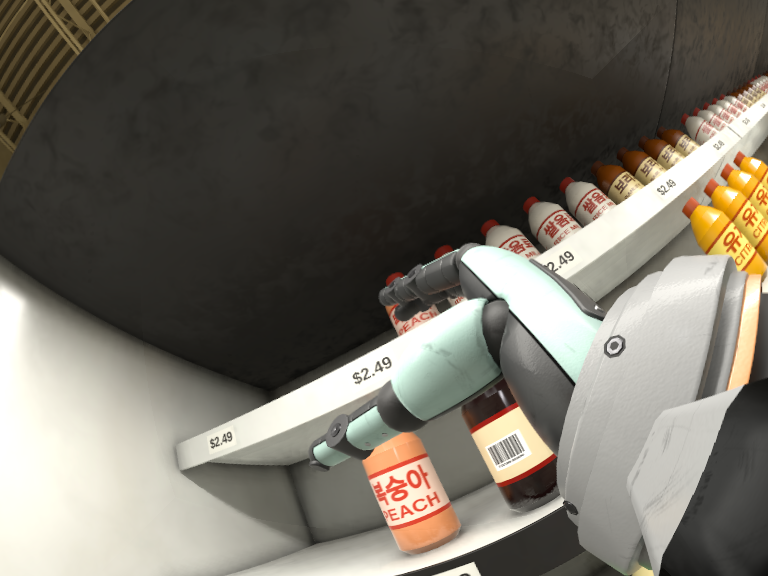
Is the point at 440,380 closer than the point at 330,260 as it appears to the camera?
Yes

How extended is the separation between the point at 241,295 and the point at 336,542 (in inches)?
19.71

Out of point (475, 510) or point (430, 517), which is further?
point (475, 510)

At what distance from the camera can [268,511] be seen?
1.534ft

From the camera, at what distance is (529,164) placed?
46.0cm

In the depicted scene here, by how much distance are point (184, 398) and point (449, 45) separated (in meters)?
0.67

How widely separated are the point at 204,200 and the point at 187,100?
0.397ft

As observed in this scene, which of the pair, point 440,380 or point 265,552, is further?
point 265,552

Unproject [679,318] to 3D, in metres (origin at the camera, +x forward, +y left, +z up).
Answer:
(0.028, -0.040, -0.004)

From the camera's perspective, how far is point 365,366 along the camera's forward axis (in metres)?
0.34

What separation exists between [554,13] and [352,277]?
51.7 centimetres

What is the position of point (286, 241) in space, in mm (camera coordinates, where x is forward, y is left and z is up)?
(404, 133, 63)

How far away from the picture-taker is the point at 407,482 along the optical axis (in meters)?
0.25

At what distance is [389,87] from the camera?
29.0 centimetres

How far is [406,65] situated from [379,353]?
0.32 metres

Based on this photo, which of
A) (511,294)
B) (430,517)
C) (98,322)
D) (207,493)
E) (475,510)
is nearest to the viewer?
(511,294)

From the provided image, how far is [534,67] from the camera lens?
313 millimetres

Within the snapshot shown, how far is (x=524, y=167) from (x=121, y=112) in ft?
1.85

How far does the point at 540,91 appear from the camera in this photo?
34.7 centimetres

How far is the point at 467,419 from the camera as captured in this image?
10.20 inches

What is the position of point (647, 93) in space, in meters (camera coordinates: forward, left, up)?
(0.396, -0.567, 0.419)

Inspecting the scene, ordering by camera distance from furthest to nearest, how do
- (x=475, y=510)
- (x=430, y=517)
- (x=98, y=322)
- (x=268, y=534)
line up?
(x=268, y=534), (x=98, y=322), (x=475, y=510), (x=430, y=517)

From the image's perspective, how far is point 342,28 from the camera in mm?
221
